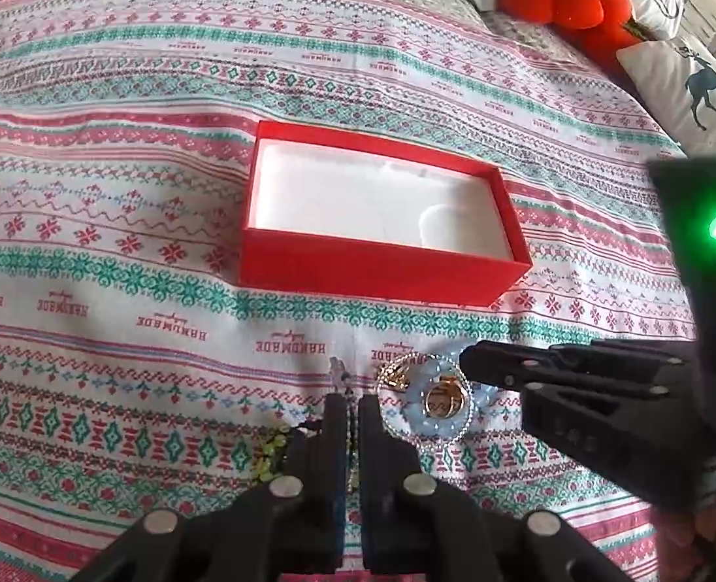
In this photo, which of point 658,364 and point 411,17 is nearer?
point 658,364

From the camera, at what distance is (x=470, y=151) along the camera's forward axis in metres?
0.345

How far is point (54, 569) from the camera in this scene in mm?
117

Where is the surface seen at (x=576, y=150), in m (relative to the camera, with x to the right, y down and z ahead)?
(0.275, -0.180, 0.433)

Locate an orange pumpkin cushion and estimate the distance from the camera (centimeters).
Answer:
(563, 3), 57.5 centimeters

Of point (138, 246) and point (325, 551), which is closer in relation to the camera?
point (325, 551)

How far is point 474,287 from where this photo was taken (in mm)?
254

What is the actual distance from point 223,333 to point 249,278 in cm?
3.4

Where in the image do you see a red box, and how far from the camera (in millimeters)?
(381, 271), 231 millimeters

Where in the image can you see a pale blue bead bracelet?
(436, 414)

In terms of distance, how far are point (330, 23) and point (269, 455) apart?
42.3cm

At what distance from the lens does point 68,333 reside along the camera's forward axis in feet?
0.591

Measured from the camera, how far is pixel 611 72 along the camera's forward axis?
2.149ft

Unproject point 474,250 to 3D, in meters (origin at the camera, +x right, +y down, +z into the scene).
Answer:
(0.076, -0.027, 0.255)

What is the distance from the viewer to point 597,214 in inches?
14.92

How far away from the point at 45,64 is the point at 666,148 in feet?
2.471

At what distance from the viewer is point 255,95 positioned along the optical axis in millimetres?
297

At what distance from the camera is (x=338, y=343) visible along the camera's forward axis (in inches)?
9.17

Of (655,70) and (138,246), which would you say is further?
(655,70)

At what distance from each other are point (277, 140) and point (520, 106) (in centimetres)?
33.0
